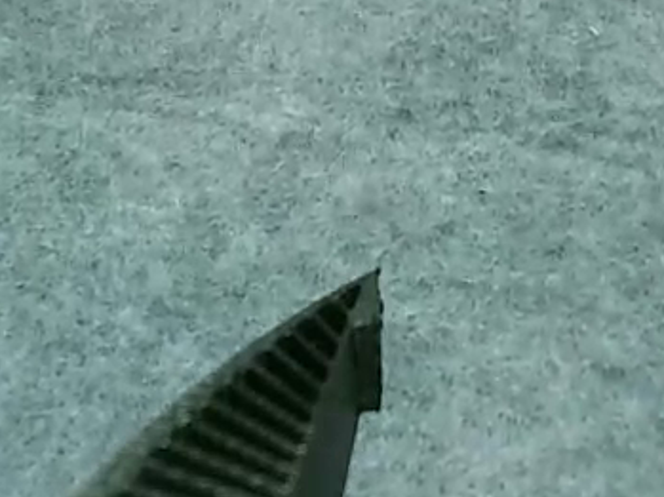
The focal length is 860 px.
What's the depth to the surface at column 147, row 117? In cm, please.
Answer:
The camera is 19.5 centimetres from the surface at column 147, row 117.
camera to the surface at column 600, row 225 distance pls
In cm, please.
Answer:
It's about 16.6 centimetres away.
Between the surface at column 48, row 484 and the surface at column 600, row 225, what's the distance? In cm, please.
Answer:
Roughly 11.9 centimetres.
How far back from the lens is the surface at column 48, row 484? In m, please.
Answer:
Roughly 0.180 metres from the viewpoint.
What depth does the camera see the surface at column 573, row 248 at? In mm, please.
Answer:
It's 167 millimetres away.
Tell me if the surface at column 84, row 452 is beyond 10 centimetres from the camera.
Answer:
yep
